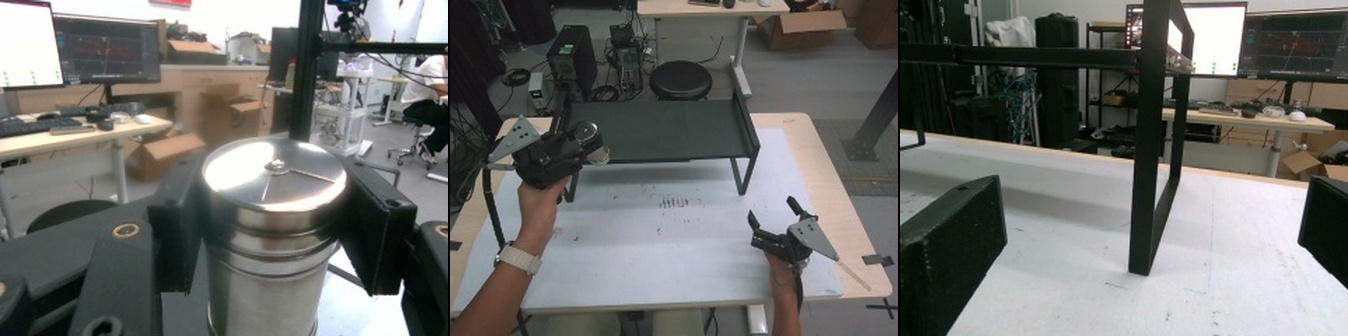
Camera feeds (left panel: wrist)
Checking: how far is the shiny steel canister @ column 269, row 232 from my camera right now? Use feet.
Seen from the camera, the shiny steel canister @ column 269, row 232 lies at a depth of 0.2 ft.
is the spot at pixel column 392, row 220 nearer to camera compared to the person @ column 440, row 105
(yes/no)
Yes
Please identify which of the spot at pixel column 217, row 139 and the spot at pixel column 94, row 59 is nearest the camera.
Measured from the camera, the closer of the spot at pixel column 217, row 139 and the spot at pixel column 94, row 59 is the spot at pixel column 94, row 59.
